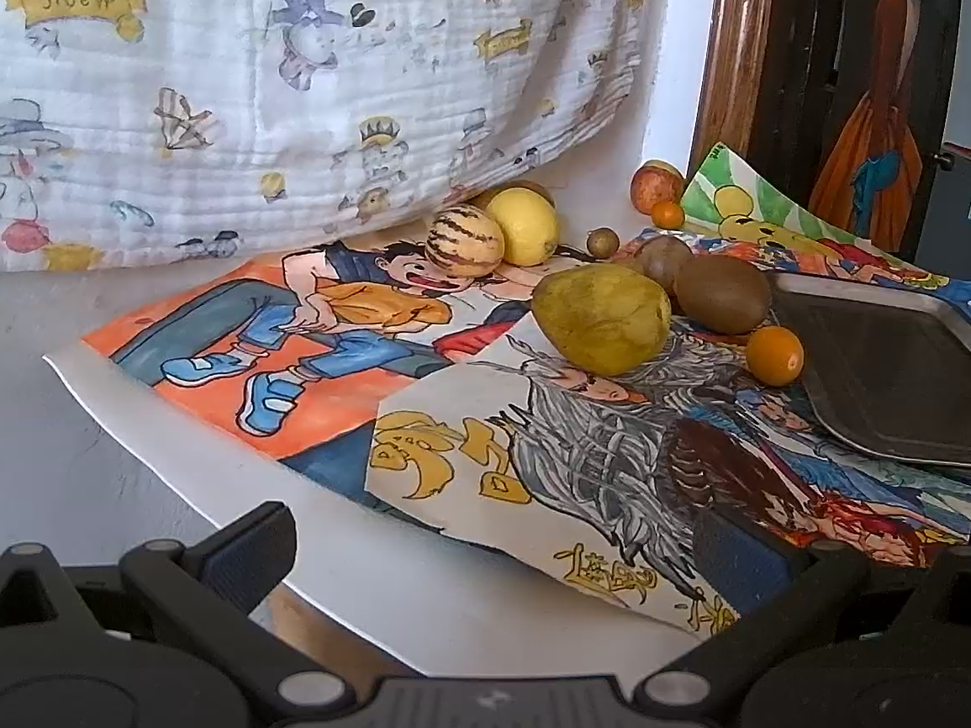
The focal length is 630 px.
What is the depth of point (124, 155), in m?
0.232
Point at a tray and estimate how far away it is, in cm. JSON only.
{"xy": [902, 377], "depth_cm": 35.6}
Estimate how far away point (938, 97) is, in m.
1.195
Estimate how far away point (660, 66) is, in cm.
75.8
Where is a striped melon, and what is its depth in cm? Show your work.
Position in the image: (463, 241)
Edge pixels: (434, 220), (498, 263)
Apparent span = √((498 - 434)² + (263 - 220)²) = 77 px
Real span ≈ 5.1 cm
Depth = focal length × real span / apparent span = 630 × 5.1 / 77 = 41.7 cm
